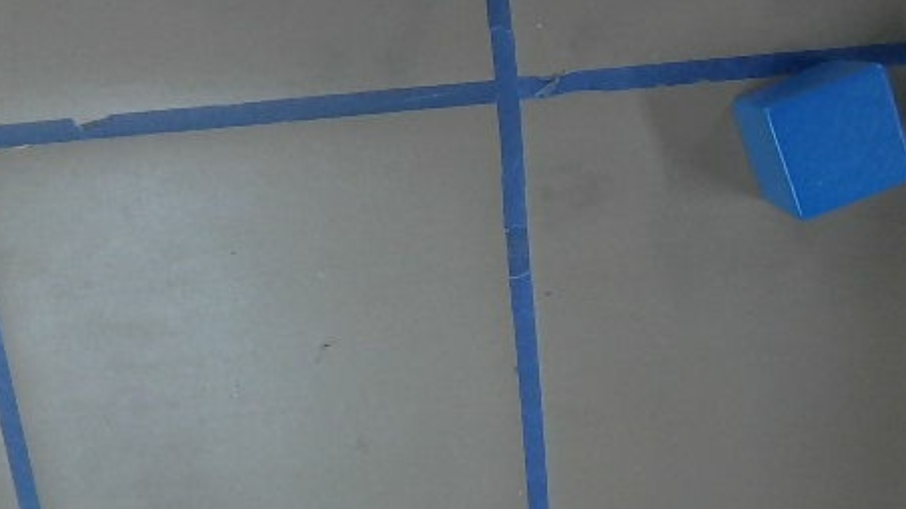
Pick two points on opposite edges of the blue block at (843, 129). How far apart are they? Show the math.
Actual size: about 6.1 cm
Edge pixels: (753, 163), (896, 111)
Size in the image = sqrt((896 - 753)^2 + (163 - 111)^2) = 152 px
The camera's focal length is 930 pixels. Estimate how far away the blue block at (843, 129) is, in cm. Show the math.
Distance = focal length * actual size / size in the image = 930 * 6.1 / 152 = 37.3 cm
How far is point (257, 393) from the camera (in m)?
0.444
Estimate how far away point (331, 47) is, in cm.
40.6
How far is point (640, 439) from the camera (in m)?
0.453
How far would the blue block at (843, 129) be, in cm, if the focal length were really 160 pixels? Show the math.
Distance = focal length * actual size / size in the image = 160 * 6.1 / 152 = 6.4 cm
